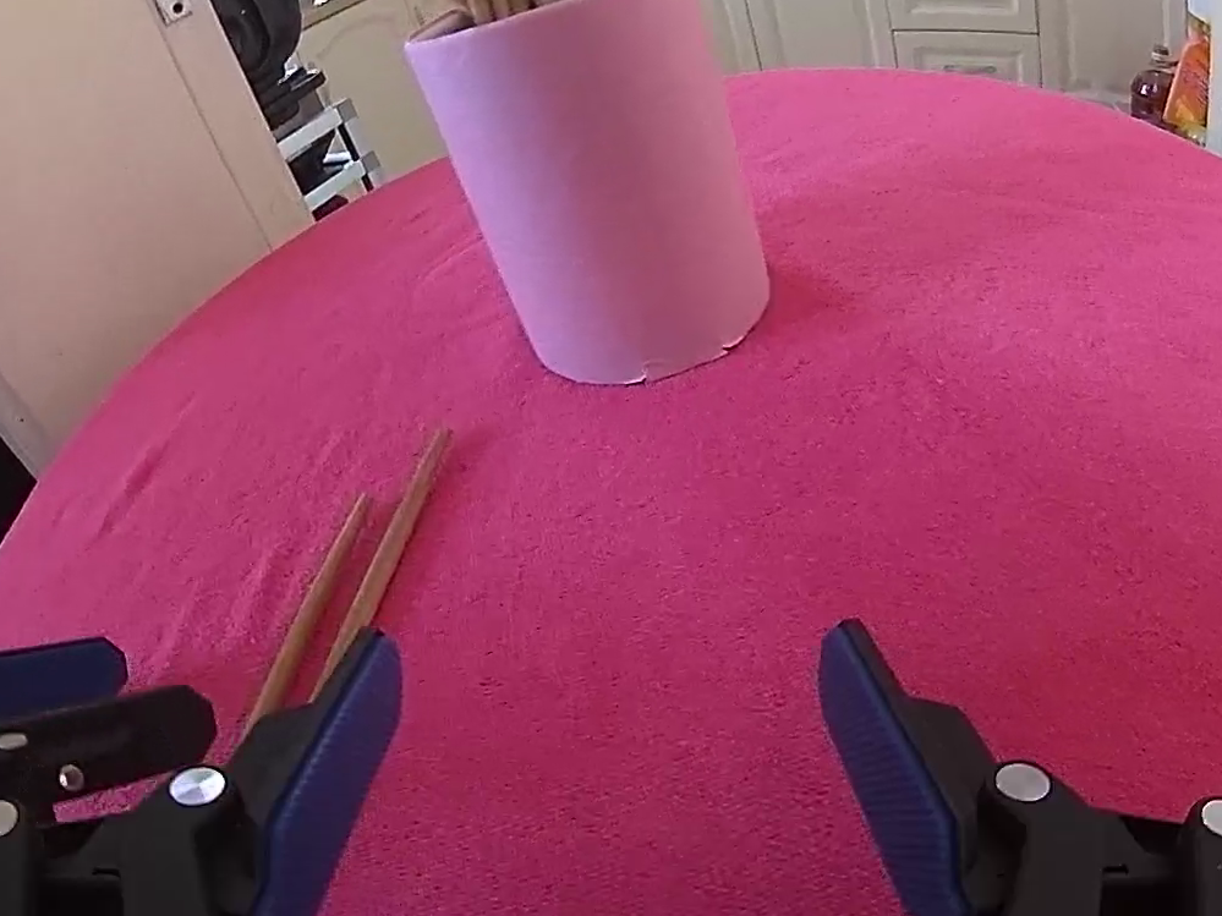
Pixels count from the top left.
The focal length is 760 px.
Q: Would the pink cup make it through a 36 mm-wide passage? Reply YES or NO.
A: NO
Q: depth check: the pink cloth located at (1145, 484) vs the pink cup, which is farther
Use a full sentence.
A: Of the pink cloth located at (1145, 484) and the pink cup, the more remote from the camera is the pink cup.
